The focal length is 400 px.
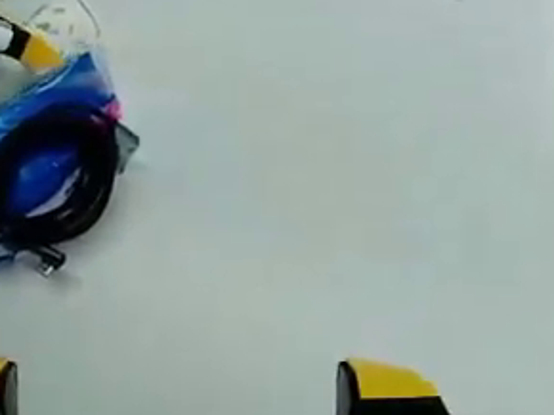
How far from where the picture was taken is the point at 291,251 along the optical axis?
9.18 inches

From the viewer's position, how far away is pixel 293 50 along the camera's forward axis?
1.154ft

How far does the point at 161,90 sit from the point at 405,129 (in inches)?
7.99

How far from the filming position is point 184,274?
22.5cm

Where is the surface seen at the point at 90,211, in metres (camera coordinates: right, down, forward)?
(-0.115, 0.003, 0.231)

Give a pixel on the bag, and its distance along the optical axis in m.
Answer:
[37, 144], 0.257 m

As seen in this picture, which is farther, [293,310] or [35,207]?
[35,207]

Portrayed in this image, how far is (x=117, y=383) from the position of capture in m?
0.185

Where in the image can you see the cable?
(52, 194)

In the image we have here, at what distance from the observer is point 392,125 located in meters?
0.291

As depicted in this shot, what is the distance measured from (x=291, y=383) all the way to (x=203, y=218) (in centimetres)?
11.4

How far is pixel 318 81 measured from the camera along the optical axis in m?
0.324

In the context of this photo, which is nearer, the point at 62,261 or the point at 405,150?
the point at 62,261

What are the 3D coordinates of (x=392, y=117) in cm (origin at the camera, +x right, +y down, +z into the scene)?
(9.1, -6.6, 29.6)

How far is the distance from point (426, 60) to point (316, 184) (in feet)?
0.607

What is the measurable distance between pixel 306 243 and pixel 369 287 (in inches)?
1.79

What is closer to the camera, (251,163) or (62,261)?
(62,261)

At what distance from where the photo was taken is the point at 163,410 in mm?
179

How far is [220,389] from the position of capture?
187mm
